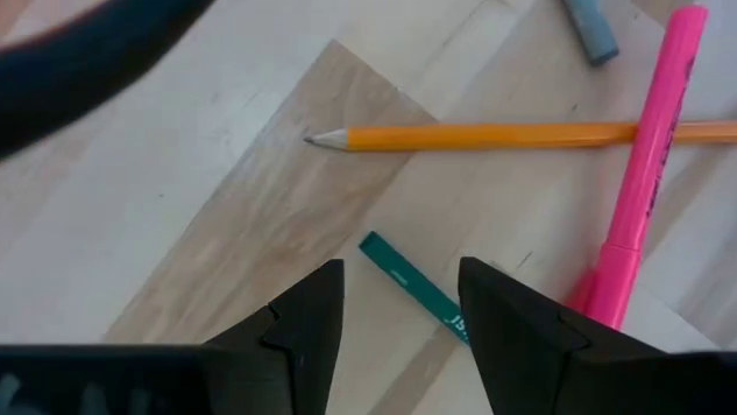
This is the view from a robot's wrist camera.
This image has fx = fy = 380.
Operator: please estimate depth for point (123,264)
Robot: 12.7 cm
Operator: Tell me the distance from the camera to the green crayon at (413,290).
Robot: 12.5 cm
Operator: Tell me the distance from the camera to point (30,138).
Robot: 12.5 cm
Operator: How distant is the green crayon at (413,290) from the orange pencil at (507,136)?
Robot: 6.0 cm
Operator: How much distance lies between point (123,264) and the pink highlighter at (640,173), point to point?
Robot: 17.1 cm
